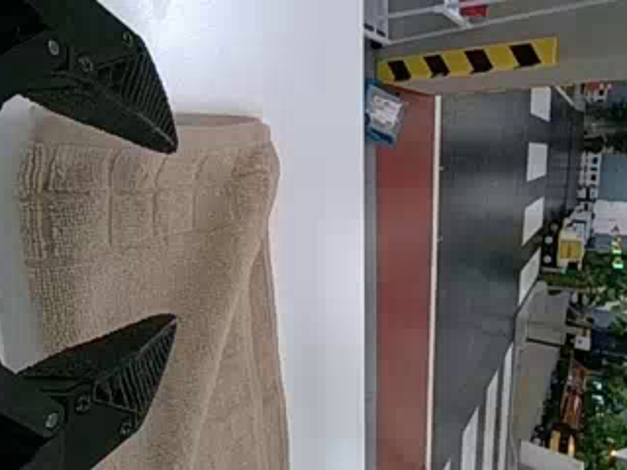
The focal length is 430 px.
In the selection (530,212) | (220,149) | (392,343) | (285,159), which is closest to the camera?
(220,149)

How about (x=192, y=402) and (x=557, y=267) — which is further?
(x=557, y=267)

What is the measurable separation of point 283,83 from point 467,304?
3.915 m

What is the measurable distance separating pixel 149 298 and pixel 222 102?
0.144 metres

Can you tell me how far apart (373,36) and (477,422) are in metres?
4.345

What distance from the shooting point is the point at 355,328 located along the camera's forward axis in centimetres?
48.0

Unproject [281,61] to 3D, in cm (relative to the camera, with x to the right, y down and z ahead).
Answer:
(-2.6, -14.1, 34.6)

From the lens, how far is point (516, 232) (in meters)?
5.615

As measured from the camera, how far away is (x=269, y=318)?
1.127 ft

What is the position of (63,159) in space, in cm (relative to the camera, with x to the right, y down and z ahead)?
(-12.3, -3.7, 21.4)

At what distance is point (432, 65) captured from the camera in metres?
1.921

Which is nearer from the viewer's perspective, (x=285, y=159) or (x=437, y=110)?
(x=285, y=159)

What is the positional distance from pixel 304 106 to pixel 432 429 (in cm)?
355.0

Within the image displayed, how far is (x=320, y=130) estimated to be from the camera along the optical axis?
397 millimetres

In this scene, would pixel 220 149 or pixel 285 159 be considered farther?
pixel 285 159

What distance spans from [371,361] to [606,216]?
13.690 meters

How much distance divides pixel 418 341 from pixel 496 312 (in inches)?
102.63

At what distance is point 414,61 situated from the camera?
76.69 inches

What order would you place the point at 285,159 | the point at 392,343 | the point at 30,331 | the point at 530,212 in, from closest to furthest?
the point at 30,331
the point at 285,159
the point at 392,343
the point at 530,212

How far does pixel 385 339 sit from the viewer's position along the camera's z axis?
2452mm

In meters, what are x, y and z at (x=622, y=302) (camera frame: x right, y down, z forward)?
(5.530, 1.211, 7.288)

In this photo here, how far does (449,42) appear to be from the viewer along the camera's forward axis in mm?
1817

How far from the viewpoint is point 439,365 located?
337.8 cm
